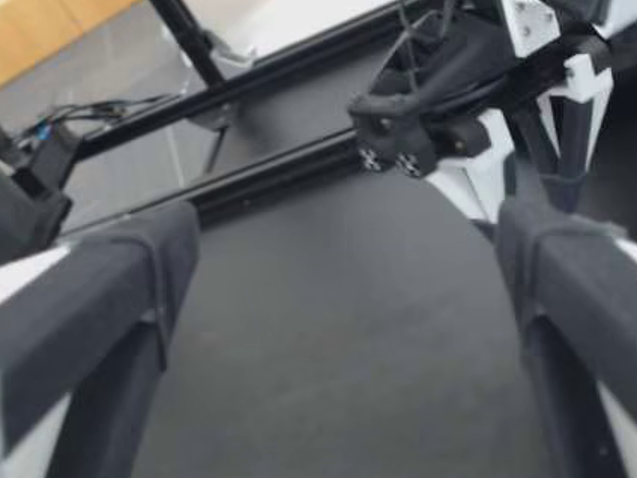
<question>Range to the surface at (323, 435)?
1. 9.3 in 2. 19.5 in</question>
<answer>2. 19.5 in</answer>
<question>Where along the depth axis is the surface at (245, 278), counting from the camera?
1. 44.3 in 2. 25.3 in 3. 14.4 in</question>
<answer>2. 25.3 in</answer>
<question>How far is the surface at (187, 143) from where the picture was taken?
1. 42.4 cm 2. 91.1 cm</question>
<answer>2. 91.1 cm</answer>
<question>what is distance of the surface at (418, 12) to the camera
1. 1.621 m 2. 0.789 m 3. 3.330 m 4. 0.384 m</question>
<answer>2. 0.789 m</answer>
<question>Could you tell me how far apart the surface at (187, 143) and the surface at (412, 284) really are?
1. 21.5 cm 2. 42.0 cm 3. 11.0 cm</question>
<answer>2. 42.0 cm</answer>
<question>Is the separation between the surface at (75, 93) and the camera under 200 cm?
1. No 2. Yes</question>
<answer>1. No</answer>
